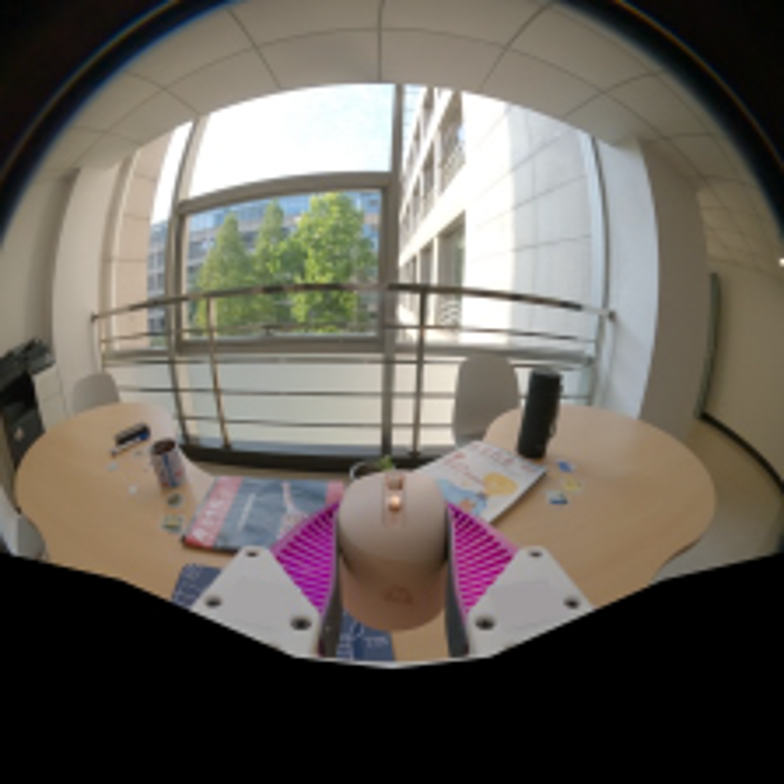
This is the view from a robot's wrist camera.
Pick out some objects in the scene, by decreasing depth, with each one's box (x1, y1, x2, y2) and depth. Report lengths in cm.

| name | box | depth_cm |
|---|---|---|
| white chair | [452, 357, 522, 444] | 145.6 |
| black cylindrical speaker | [518, 368, 564, 458] | 67.1 |
| magazine | [416, 441, 546, 522] | 60.3 |
| soda can | [150, 438, 186, 490] | 48.1 |
| magazine | [182, 476, 343, 553] | 46.8 |
| small blue card | [172, 564, 220, 609] | 30.5 |
| dark blue notebook | [172, 564, 396, 662] | 26.5 |
| small blue card | [336, 609, 396, 662] | 26.5 |

